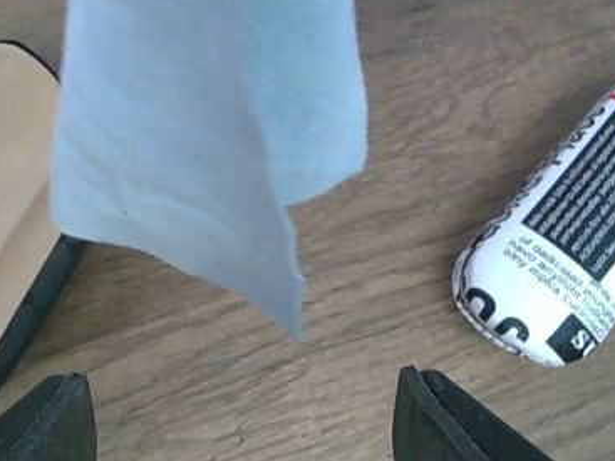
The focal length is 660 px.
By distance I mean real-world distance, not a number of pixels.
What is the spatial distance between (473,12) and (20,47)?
23.8cm

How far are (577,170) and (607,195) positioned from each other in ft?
0.05

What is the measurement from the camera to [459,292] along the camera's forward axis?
0.29 meters

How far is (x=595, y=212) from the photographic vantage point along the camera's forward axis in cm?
28.1

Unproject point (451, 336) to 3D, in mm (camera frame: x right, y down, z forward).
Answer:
(62, 45, 299)

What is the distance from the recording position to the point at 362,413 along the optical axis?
0.934 ft

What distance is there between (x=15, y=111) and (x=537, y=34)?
27.4cm

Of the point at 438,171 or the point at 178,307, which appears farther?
the point at 438,171

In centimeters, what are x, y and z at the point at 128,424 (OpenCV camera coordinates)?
(-7.5, 8.0, 27.3)

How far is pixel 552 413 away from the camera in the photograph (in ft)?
0.96

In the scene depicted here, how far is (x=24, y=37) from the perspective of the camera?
1.087 ft

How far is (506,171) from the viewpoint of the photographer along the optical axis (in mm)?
329

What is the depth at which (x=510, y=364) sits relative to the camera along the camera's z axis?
298 millimetres

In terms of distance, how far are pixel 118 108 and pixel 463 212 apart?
0.25m

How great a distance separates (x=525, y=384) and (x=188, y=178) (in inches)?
9.41

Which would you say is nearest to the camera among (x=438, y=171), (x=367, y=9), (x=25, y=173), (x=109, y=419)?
(x=109, y=419)

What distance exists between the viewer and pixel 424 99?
1.114ft

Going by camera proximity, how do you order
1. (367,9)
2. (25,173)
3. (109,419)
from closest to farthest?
(109,419), (25,173), (367,9)

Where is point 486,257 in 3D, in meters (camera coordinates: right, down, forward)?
(0.072, 0.010, 0.279)

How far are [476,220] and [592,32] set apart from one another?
0.442ft

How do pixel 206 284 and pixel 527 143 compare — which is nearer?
pixel 206 284

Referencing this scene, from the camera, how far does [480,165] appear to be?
1.082ft

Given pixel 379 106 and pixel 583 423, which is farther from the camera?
pixel 379 106
